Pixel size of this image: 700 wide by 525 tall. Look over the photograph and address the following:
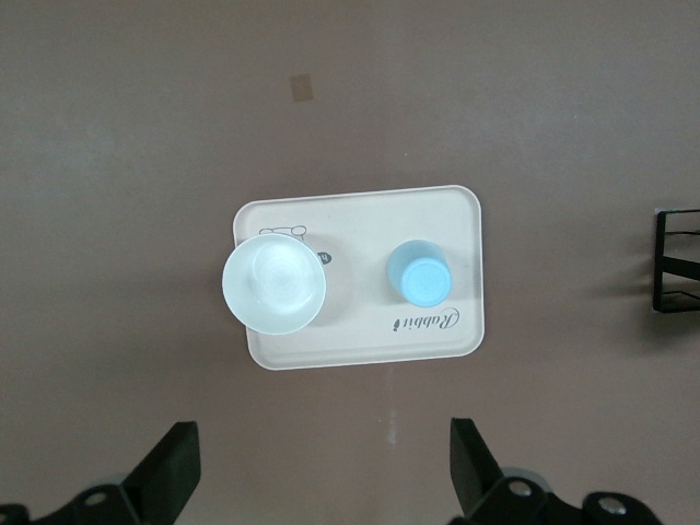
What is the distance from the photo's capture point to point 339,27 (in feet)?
1.611

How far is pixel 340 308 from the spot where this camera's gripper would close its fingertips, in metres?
0.386

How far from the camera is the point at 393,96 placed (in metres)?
0.504

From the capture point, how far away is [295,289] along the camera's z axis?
529 millimetres

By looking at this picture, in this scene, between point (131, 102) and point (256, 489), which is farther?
point (256, 489)

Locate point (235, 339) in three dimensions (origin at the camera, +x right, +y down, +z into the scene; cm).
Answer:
(-15.5, 9.6, 55.9)

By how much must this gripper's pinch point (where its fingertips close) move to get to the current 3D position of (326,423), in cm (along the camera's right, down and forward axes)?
(-2.7, 15.2, 41.6)

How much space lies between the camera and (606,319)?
1.810 feet

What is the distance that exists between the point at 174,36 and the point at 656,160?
23.61 inches

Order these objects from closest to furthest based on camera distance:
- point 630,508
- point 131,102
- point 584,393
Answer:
point 630,508, point 131,102, point 584,393

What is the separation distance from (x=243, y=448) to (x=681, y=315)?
61.5 cm

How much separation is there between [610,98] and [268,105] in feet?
1.346

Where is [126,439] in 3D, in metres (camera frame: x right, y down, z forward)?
(-0.317, 0.240, 0.586)

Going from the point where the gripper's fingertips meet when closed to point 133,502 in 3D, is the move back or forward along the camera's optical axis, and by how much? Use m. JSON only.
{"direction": "back", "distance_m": 0.055}

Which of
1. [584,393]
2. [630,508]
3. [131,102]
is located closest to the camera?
[630,508]

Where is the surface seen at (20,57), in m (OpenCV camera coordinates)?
(-0.395, -0.249, 0.500)

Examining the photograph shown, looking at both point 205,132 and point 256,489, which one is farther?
point 256,489

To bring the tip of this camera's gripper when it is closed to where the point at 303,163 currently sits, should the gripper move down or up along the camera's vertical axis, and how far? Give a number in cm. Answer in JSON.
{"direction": "up", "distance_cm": 18.9}

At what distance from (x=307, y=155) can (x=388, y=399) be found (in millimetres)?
336

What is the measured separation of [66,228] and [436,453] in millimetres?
574

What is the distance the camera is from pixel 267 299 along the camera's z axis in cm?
53.2

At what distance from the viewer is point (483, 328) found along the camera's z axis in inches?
21.75

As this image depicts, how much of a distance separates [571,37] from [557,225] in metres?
0.220

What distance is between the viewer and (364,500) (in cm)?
60.0

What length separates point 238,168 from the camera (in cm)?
52.1

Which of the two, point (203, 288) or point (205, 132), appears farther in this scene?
point (203, 288)

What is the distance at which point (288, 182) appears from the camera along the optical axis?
52.3 centimetres
